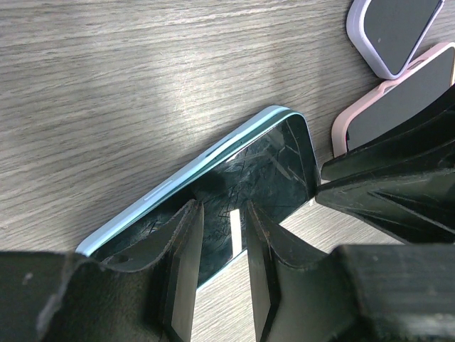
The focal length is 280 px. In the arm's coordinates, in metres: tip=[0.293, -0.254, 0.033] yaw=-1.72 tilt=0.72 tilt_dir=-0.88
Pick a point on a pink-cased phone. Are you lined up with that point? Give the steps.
Pink-cased phone: at (342, 122)
Going straight down, the gripper lands at: (211, 198)
Offset right in the picture ≈ 0.108 m
Offset up in the picture ≈ 0.031 m
Picture right, in the arm's axes = (cos(yaw), sin(yaw)) = (cos(-1.72), sin(-1.72)) = (-0.149, -0.989)
Picture up, in the arm's axes = (-sin(yaw), cos(yaw)) = (0.989, -0.149)
Move = offset right · picture right + offset up · picture up = 0.108 · (-0.149, -0.989) + 0.031 · (0.989, -0.149) = (0.015, -0.111) m
Target = tip + move = (0.293, -0.254) + (0.015, -0.111) = (0.308, -0.365) m
Length of the move = √(0.015² + (-0.111)²) = 0.112 m
Lined up (within 0.02 m)? 0.112 ≥ 0.02, so no
